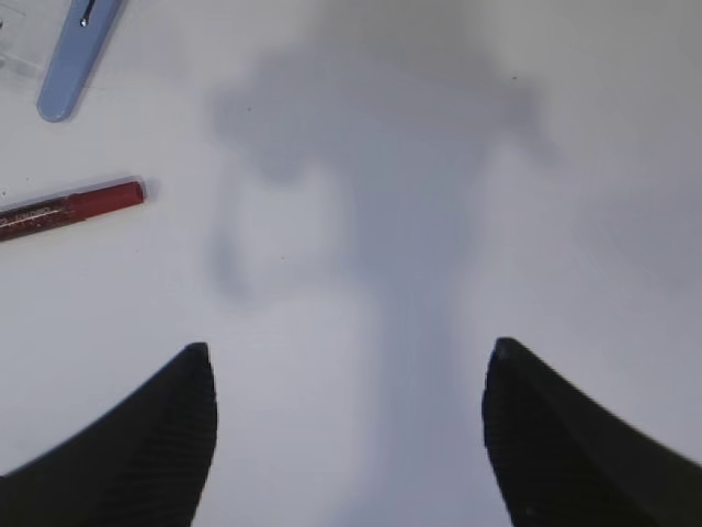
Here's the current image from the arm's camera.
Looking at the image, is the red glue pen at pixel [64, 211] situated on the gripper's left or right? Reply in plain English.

My answer: left.

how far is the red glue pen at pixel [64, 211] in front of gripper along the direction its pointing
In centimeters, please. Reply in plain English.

Estimated 14.9 cm.

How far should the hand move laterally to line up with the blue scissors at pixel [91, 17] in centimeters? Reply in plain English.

11.8 cm left or so.

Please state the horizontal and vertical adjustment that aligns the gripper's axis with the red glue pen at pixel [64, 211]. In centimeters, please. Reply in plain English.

Go 13.4 cm left and 2.1 cm down.

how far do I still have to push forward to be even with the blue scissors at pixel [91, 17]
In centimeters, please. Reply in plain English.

Close to 18.4 cm.

